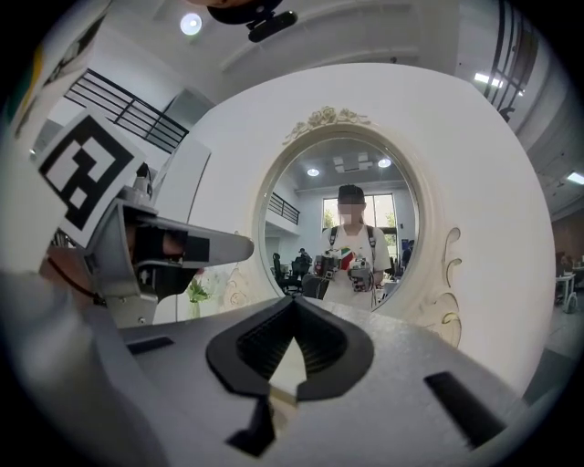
Q1. I need the actual distance from point column 221, row 162 to point column 208, row 157, not the on-screen one. Report lengths in millimetres.
A1. 350 mm

Q2. I need the actual distance from point column 361, row 117 to point column 385, row 308, not the on-screen one. Report lengths in millimetres.
A2. 517 mm

Q3. I need the actual distance from point column 340, row 160 to point column 222, row 245, not the on-screen one. Report lengths in millimetres.
A3. 440 mm

Q4. How big is the depth gap between point column 208, row 157 and point column 385, row 308, in millimetres?
A4. 754 mm

Q5. Which lies at a shorter distance from the camera: point column 211, row 159 or point column 361, row 117?
A5. point column 361, row 117

